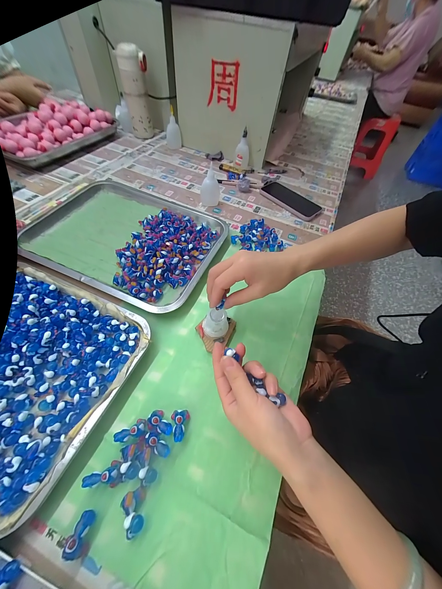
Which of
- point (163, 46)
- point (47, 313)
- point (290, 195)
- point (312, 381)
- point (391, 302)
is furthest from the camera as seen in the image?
point (391, 302)

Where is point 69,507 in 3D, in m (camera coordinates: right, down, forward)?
(-0.150, 0.210, 0.208)

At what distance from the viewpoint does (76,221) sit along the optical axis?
1.481 feet

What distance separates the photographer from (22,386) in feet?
0.856

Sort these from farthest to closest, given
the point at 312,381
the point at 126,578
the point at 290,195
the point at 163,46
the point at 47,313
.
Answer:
1. the point at 163,46
2. the point at 290,195
3. the point at 312,381
4. the point at 47,313
5. the point at 126,578

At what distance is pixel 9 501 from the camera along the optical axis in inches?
7.83

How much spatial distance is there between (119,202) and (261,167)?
432 mm

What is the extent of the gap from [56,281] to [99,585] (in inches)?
13.91

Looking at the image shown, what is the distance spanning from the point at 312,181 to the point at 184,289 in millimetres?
561

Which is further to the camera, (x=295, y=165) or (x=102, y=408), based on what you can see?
(x=295, y=165)

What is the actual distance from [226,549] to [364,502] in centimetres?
13.5

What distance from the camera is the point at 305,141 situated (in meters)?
0.847

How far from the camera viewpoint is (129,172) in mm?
591

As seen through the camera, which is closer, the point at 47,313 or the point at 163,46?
the point at 47,313

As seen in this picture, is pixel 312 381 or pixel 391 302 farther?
pixel 391 302

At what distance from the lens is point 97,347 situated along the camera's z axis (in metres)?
0.285

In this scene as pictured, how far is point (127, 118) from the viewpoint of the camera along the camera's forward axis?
70.8cm

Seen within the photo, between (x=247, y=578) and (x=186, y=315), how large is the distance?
282 millimetres

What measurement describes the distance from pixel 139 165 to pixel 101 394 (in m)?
0.625

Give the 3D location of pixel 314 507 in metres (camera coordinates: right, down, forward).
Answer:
(0.076, 0.172, 0.170)

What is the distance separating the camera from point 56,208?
46.9cm

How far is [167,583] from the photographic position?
7.31 inches

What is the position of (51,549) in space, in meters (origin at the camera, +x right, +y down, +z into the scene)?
(-0.155, 0.234, 0.193)
